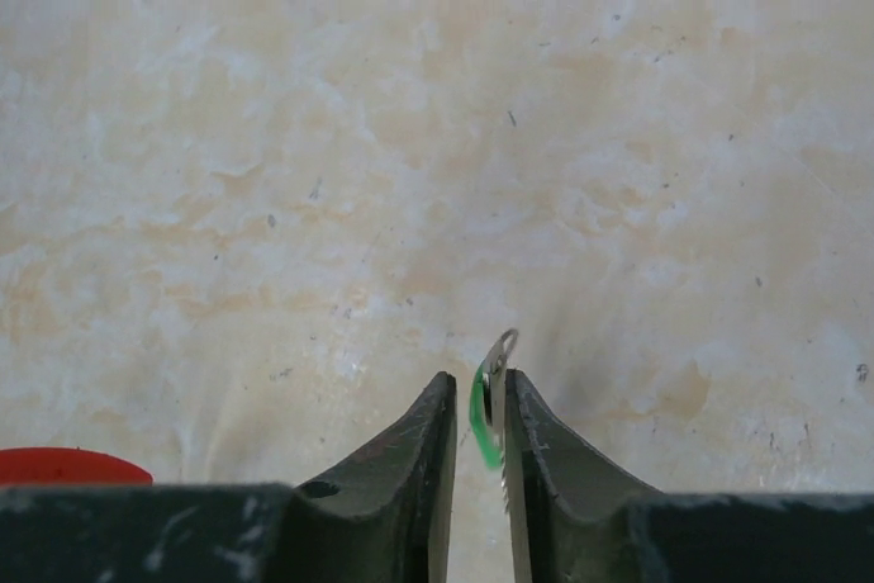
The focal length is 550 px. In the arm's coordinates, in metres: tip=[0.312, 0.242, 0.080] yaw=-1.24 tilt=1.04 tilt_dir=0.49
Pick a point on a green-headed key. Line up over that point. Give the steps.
Green-headed key: pixel (481, 411)
Where the gripper would land: (527, 386)
Error right in the picture ≈ -0.018 m
Error up in the picture ≈ -0.010 m
Picture right, in the arm's axes = (cos(yaw), sin(yaw)) = (cos(-1.24), sin(-1.24)) = (0.325, -0.946)
Picture up, in the arm's axes = (-sin(yaw), cos(yaw)) = (0.946, 0.325)
Move = error right × picture right + error up × picture up = -0.018 × (0.325, -0.946) + (-0.010) × (0.946, 0.325) = (-0.015, 0.014) m
Goal = tip + move = (0.312, 0.242) + (-0.015, 0.014) = (0.297, 0.256) m
Length of the move = √((-0.015)² + 0.014²) = 0.021 m
Lined up before moving (within 0.02 m)? 0.021 ≥ 0.02, so no
